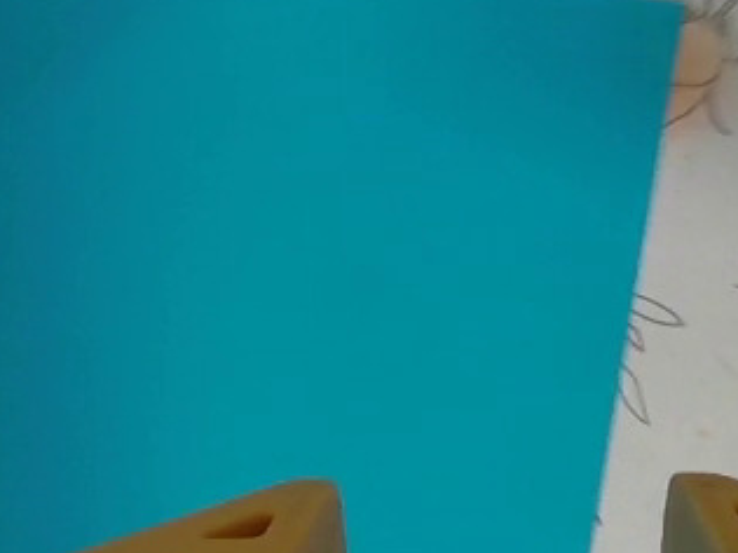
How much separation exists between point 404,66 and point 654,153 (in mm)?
46

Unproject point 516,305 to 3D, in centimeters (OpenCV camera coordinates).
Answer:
(2.5, 0.5, 15.4)

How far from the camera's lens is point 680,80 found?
0.130m

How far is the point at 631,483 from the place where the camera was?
15.1 centimetres

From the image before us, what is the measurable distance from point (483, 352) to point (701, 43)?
6.3 centimetres

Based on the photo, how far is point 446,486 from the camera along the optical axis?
0.549 feet

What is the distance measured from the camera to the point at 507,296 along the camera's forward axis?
0.506 ft

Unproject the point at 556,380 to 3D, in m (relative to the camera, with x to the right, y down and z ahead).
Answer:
(0.031, 0.017, 0.153)

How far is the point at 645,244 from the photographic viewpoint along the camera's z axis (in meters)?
0.140

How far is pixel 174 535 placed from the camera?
0.084 m

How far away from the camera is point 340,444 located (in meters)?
0.174

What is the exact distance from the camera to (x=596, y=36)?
0.449ft

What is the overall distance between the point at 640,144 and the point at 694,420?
4.4cm

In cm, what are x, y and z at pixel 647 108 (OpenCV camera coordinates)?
(4.2, -2.5, 13.4)

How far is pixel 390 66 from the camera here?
158mm

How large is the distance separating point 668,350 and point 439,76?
0.059 meters
